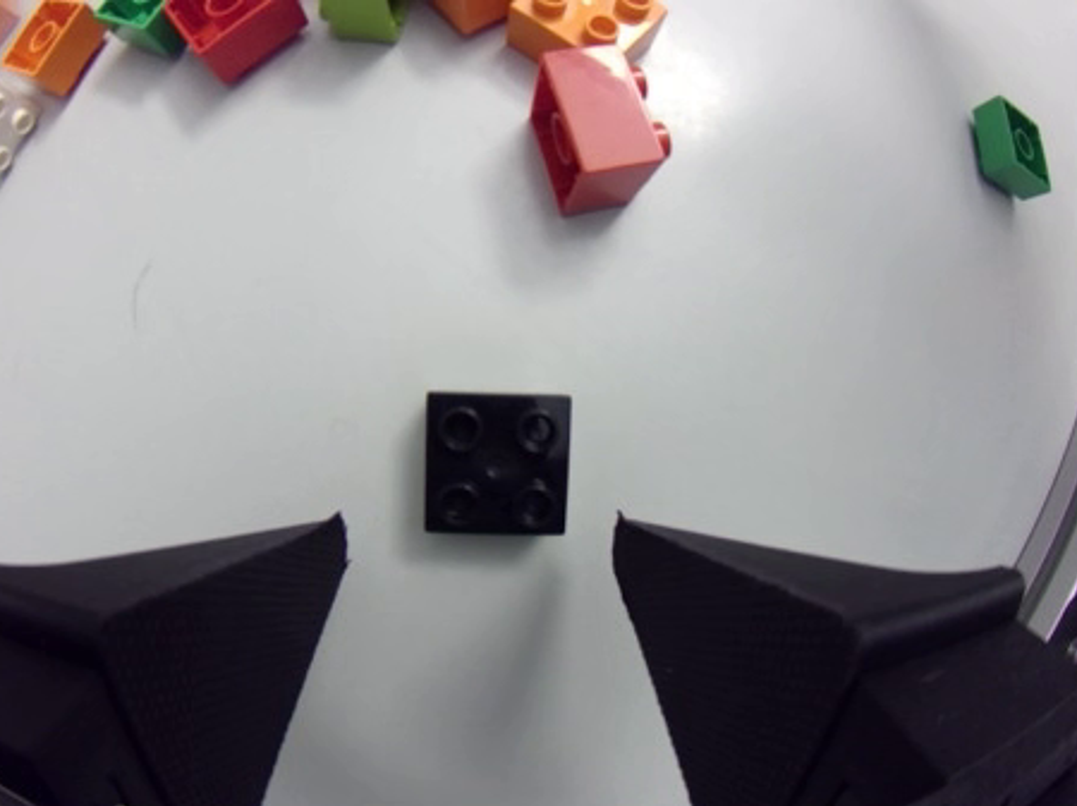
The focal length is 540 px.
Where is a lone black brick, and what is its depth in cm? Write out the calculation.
Position in the image: (499, 462)
Opposite edges: (426, 462), (567, 466)
Size in the image = √((567 - 426)² + (466 - 462)²) = 141 px
Actual size ≈ 3.1 cm
Distance = focal length · actual size / size in the image = 540 · 3.1 / 141 = 11.9 cm
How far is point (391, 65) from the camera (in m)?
0.13
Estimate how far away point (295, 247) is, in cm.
13.5
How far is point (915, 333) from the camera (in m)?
0.13
